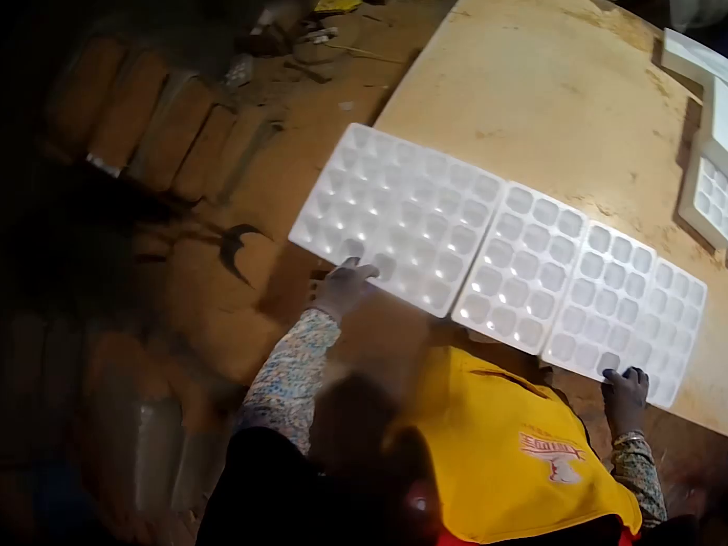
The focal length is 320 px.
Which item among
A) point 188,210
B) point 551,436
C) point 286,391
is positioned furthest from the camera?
point 188,210

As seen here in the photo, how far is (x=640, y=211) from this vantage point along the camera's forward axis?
535 millimetres

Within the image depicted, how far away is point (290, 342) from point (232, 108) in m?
1.42

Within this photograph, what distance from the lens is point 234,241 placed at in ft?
5.14

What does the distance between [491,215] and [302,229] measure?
39.6 centimetres

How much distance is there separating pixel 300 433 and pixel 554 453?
0.945ft

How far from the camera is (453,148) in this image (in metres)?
0.68

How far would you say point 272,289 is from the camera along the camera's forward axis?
156.0 centimetres

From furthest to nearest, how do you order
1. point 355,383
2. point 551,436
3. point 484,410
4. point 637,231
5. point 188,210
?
point 188,210, point 355,383, point 637,231, point 484,410, point 551,436

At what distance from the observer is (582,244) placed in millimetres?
511

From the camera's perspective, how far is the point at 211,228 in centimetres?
156.5

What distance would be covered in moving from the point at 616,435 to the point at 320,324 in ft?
1.78

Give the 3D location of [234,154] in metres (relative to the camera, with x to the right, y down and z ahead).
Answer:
(-0.708, -0.617, 1.549)

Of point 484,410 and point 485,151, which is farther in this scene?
point 485,151

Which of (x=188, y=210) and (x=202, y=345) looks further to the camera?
(x=188, y=210)

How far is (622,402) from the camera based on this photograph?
1.311 feet

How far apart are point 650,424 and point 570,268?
56.77 inches

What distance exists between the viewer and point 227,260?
5.119 feet

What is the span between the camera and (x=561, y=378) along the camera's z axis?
1.10 meters

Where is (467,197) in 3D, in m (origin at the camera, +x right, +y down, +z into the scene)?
(0.199, -0.148, 0.592)

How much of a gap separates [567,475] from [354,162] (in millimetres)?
666

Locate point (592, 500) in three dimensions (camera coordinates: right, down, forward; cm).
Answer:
(17.1, 18.6, 15.8)

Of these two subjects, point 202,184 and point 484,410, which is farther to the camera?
point 202,184
